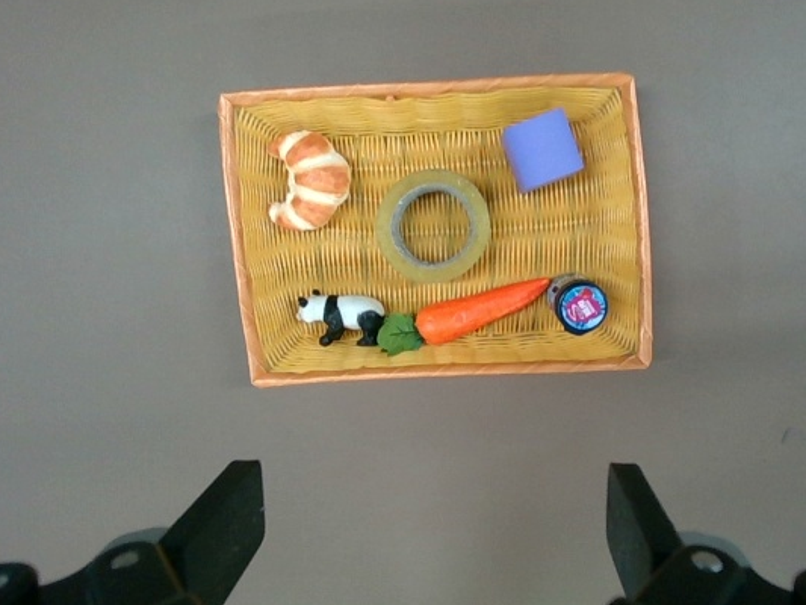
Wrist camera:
Vertical direction from the gripper axis to the tape at pixel (415, 186) in wrist view:
up
side offset from the jaws to the tape at pixel (415, 186) (centimeters; positive means right):
-4.6
